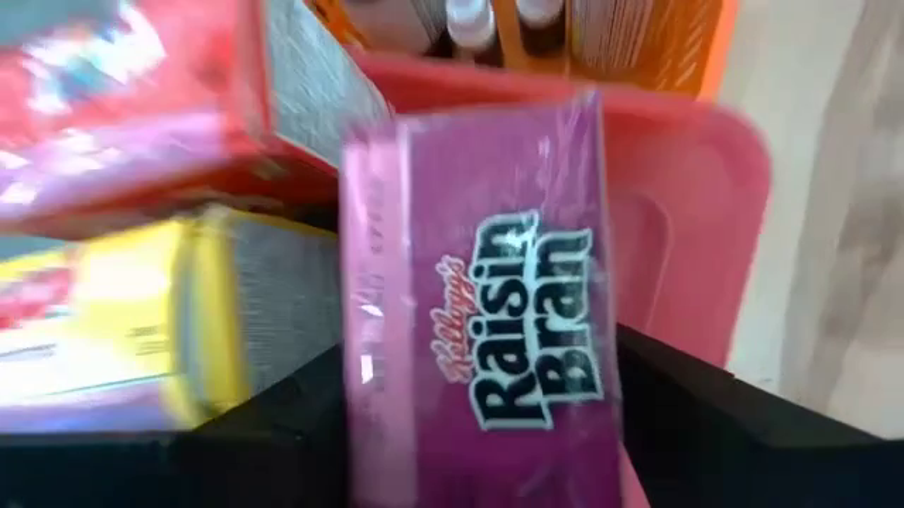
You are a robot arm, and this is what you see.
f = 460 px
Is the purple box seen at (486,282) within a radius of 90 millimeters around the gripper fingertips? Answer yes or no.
Yes.

